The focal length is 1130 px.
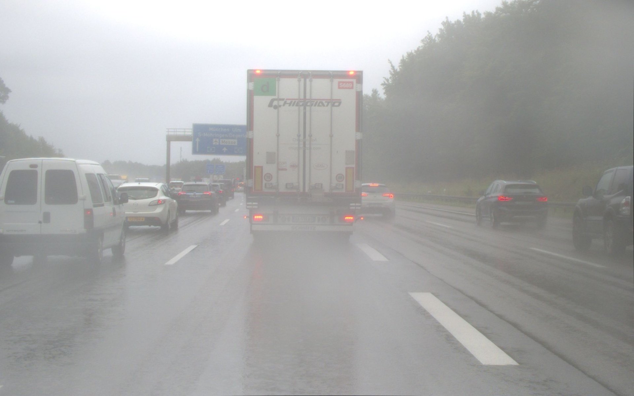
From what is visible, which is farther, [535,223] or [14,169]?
[535,223]

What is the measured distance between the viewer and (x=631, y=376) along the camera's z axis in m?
9.00

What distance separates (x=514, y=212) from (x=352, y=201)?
39.9ft

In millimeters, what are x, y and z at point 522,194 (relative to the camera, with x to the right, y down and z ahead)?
(6638, 21, 36218)

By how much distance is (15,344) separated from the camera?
18.7 meters

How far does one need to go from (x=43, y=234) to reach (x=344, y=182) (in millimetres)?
8321

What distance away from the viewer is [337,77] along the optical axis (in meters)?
25.2

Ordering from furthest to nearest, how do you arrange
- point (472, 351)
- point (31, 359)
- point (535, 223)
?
point (535, 223)
point (31, 359)
point (472, 351)

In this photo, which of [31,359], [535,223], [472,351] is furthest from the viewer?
[535,223]

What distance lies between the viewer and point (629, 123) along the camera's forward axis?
67.5 meters

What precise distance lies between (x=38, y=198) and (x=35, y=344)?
7.85 feet

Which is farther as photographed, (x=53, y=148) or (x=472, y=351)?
(x=53, y=148)

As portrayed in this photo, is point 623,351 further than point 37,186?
No

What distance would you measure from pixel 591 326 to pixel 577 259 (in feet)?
34.8

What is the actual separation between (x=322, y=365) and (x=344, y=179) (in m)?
4.13

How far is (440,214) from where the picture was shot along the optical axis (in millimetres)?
25035

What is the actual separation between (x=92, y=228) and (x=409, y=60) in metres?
9.22

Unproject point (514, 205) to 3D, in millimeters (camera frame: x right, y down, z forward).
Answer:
(6367, 357, 36041)

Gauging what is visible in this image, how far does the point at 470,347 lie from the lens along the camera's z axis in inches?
408

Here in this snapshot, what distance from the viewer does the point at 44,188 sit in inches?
738

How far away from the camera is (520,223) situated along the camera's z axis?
35913mm

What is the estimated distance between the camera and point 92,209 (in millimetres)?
18739

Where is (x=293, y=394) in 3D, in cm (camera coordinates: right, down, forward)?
(-48, 441, 2505)
